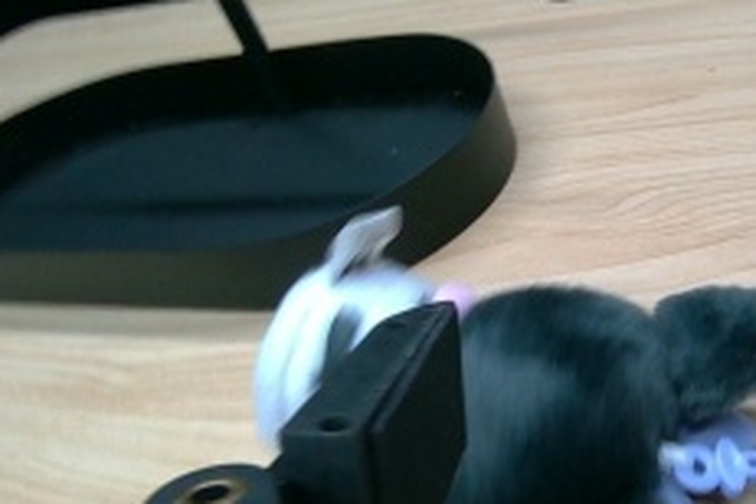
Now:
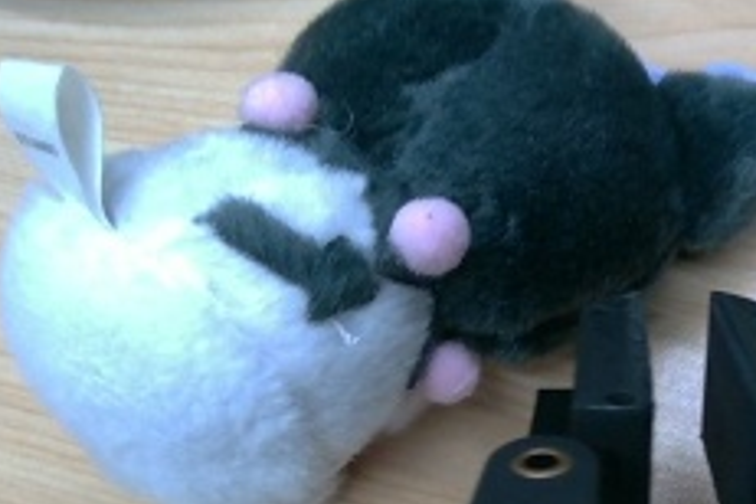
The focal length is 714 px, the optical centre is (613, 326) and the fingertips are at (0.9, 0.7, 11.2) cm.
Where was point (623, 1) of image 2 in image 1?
[654, 262]
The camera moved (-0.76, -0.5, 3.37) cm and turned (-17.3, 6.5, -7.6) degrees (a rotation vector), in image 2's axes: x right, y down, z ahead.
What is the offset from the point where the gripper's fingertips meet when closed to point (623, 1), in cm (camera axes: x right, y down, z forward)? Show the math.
Match in image 1: (654, 262)
Lens distortion: small, but the shift is too small to rely on once the turn is undone
Depth ≈ 18.0 cm
Right of the camera = (x - centre x) · depth / focal length = (623 - 613) · 18.0 / 714 = 0.3 cm
Down from the camera = (y - centre y) · depth / focal length = (1 - 326) · 18.0 / 714 = -8.2 cm
Offset = (right, down, depth) - fingertips = (0.3, -8.2, 18.0) - (0.9, 0.7, 11.2) = (-0.6, -8.9, 6.8) cm
Between the fingers? no
